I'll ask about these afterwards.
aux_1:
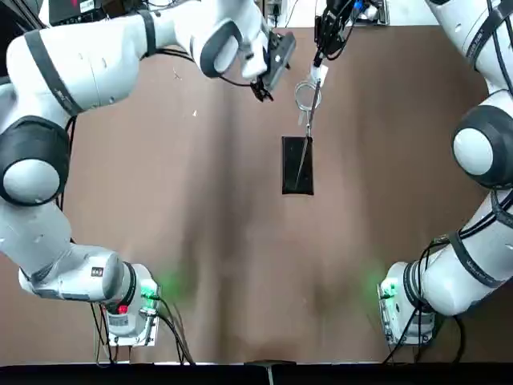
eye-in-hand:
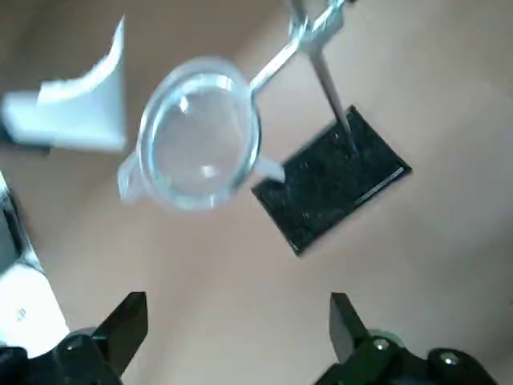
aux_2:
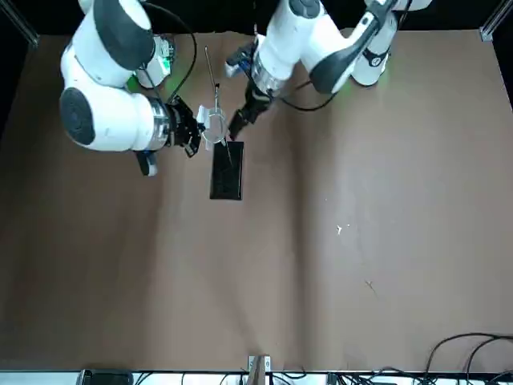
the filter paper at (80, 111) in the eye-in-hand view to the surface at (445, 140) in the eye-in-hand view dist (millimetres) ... 439
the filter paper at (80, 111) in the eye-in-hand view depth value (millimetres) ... 207
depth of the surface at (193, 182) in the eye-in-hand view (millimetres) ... 208
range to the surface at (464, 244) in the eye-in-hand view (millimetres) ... 406
